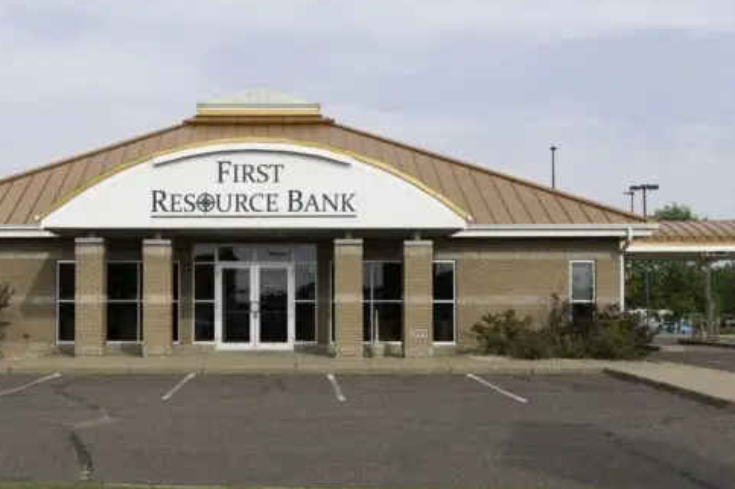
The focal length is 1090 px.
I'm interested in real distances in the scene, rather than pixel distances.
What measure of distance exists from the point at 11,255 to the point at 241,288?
602 cm

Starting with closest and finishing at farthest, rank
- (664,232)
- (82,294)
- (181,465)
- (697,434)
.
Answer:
1. (181,465)
2. (697,434)
3. (82,294)
4. (664,232)

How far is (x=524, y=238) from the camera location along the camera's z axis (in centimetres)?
2855

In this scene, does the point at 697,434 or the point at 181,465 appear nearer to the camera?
the point at 181,465

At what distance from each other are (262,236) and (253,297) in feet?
5.46

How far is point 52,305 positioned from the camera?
93.5ft

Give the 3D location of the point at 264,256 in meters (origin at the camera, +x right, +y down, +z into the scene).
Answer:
(-2.72, 0.33, 28.69)

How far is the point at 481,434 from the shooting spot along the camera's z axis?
11.8 meters

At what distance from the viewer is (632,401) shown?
15930 mm

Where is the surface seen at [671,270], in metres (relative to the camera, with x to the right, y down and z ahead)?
(19.30, 1.66, 68.84)

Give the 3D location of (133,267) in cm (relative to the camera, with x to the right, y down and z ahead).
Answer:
(-616, 61, 2868)

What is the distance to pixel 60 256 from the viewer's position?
2863 cm

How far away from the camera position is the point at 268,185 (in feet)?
86.1

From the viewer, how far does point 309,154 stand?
26.4 m

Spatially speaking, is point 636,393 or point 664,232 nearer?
point 636,393

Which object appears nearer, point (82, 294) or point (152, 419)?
point (152, 419)

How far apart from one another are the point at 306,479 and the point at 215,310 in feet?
64.8

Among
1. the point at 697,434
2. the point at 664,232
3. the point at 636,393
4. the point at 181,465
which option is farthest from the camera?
the point at 664,232

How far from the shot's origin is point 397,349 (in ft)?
91.6

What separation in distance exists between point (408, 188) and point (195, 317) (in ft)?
22.2

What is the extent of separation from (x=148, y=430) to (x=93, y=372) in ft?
34.6

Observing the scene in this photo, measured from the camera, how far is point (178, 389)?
18143mm

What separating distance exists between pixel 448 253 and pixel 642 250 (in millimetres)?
7244
